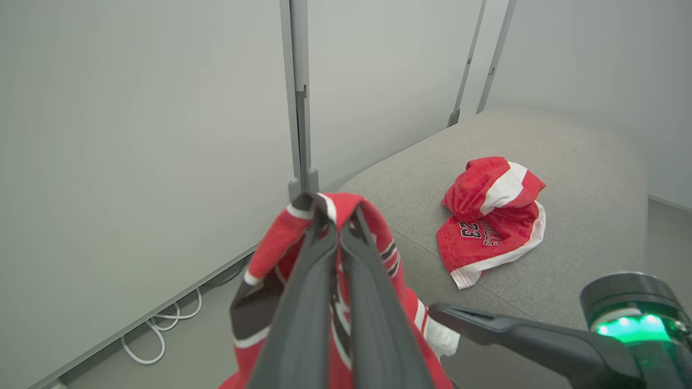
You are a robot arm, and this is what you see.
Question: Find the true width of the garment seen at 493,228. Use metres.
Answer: 0.153 m, roughly.

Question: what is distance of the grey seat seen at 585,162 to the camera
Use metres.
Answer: Roughly 0.631 m from the viewpoint.

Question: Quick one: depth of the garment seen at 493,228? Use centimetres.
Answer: Roughly 42.8 cm from the viewpoint.

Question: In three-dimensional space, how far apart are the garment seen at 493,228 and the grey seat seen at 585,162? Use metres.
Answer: They're about 0.427 m apart.

